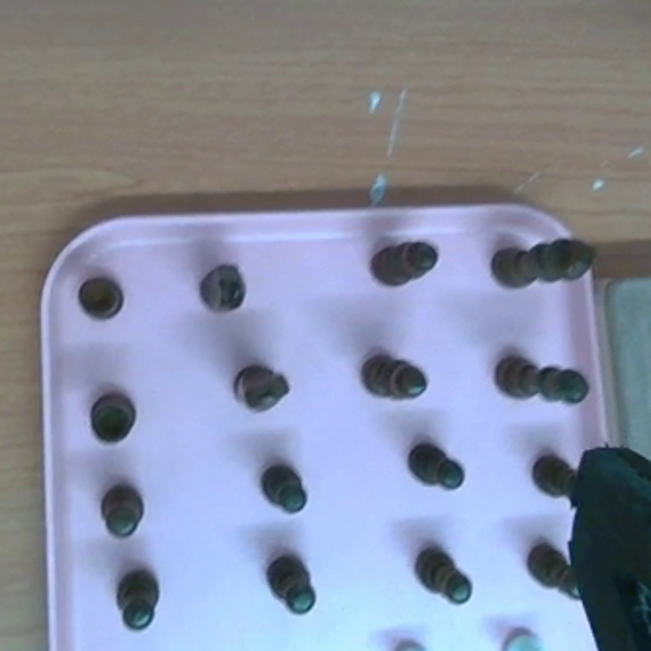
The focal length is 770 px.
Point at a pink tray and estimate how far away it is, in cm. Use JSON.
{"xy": [317, 313], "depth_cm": 30.8}
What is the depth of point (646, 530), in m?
0.08
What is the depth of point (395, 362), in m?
0.28
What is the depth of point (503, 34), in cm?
33.9
